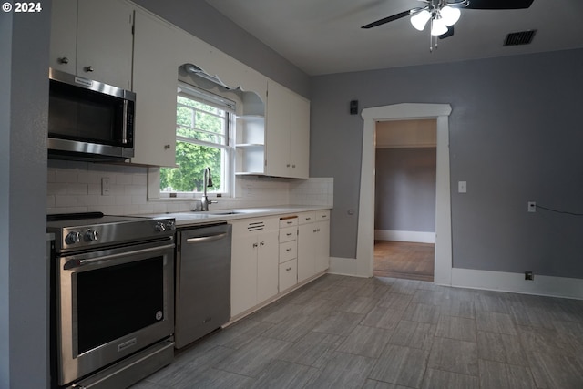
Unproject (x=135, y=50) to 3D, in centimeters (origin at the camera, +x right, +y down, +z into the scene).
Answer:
(-99, -91, 241)

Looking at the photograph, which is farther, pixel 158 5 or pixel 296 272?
pixel 296 272

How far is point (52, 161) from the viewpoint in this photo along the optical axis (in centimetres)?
217

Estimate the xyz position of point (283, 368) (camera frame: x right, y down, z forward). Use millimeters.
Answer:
(-48, 1072, 2340)

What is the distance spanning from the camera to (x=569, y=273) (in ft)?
13.3

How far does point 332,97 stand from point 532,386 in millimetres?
3870

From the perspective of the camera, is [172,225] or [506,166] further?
[506,166]

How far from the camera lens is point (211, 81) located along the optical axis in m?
3.51

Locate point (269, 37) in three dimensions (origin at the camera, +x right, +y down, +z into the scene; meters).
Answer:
(-0.23, -1.61, 3.90)

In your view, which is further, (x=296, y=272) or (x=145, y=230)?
(x=296, y=272)

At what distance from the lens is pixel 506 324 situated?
319 centimetres

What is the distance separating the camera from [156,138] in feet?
8.48

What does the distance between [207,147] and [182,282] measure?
160 centimetres

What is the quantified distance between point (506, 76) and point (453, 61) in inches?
23.6

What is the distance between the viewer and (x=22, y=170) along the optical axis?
1.44m

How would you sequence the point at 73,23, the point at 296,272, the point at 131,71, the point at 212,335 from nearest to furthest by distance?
1. the point at 73,23
2. the point at 131,71
3. the point at 212,335
4. the point at 296,272

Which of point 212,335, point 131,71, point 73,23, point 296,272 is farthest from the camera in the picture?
point 296,272

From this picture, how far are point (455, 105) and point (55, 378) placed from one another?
4519 mm

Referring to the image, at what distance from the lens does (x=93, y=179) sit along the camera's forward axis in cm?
240

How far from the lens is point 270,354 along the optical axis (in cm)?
253

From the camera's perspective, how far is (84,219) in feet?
7.01

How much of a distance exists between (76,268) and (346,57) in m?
3.70

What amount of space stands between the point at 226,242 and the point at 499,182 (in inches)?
129
